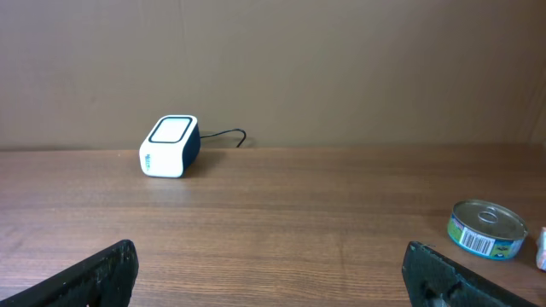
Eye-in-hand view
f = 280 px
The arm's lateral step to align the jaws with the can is 25.8 centimetres to the right.
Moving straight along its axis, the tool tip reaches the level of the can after 18.8 centimetres.
